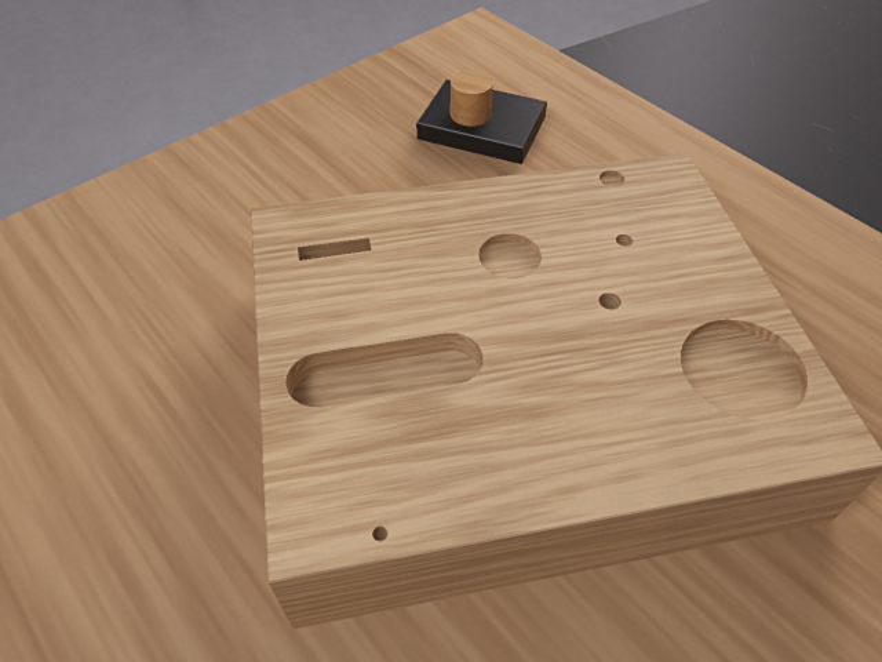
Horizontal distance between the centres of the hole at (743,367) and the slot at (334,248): 160 millimeters
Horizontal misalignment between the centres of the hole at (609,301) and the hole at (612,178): 72 millimeters
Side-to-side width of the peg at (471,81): 23 millimeters
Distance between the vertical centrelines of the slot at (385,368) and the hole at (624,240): 114 millimeters
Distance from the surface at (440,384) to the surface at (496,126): 190 millimeters
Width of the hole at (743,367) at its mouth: 43 millimeters
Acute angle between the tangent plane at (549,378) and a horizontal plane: 0°
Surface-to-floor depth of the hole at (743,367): 6 millimeters
